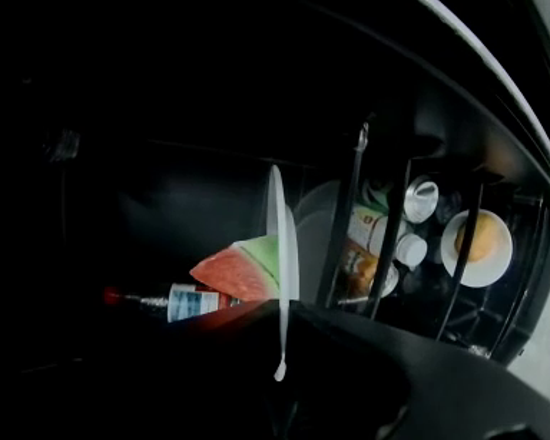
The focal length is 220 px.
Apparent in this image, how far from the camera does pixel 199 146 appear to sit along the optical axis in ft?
1.018

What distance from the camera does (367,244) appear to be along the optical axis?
0.306 m

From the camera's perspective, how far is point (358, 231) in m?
0.323

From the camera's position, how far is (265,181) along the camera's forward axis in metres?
0.352

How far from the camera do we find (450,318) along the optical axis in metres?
0.390

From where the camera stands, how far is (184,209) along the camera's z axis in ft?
1.092

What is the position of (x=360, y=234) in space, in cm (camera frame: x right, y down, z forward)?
(13.1, 2.4, 32.0)

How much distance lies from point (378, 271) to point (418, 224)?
0.144 m

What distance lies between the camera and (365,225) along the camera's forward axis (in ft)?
1.018

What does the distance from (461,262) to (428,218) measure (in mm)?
71

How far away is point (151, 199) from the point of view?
316mm

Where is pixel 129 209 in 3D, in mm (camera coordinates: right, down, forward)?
(-230, -12, 310)

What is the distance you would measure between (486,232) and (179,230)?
0.516 m

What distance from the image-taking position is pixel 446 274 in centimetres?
38.2

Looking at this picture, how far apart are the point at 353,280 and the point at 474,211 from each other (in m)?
0.192

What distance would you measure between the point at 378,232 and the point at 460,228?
0.228 metres

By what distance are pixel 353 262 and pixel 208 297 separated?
0.744 ft

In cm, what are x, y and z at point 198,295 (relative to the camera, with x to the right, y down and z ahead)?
(-11.5, 11.5, 31.3)
